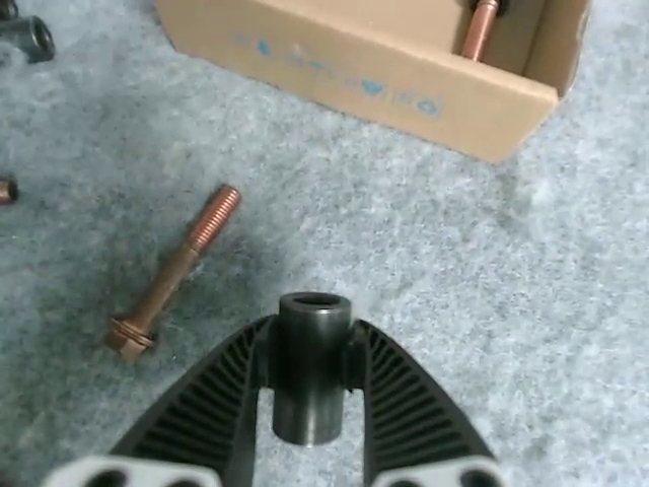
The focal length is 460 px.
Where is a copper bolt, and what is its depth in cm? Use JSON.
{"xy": [177, 268], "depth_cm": 17.3}
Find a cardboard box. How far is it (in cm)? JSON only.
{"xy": [355, 71], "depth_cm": 16.9}
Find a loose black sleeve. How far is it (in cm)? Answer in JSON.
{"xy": [30, 39], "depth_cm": 18.8}
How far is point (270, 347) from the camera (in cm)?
11.5
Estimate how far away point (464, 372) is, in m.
0.175
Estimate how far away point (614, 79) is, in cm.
21.0
